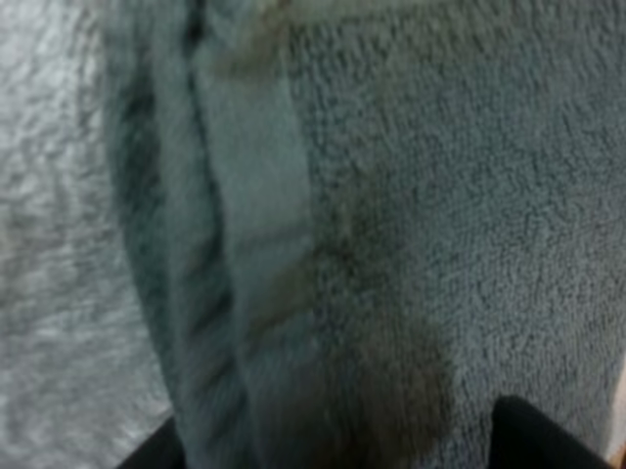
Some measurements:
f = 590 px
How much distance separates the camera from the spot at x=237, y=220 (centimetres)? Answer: 9.2 cm
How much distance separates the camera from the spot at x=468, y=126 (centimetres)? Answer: 11.0 cm
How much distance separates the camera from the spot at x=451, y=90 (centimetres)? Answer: 10.5 cm
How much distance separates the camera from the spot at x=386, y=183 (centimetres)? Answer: 10.4 cm
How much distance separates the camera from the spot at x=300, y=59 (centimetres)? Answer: 9.2 cm
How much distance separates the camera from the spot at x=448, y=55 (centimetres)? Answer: 10.2 cm
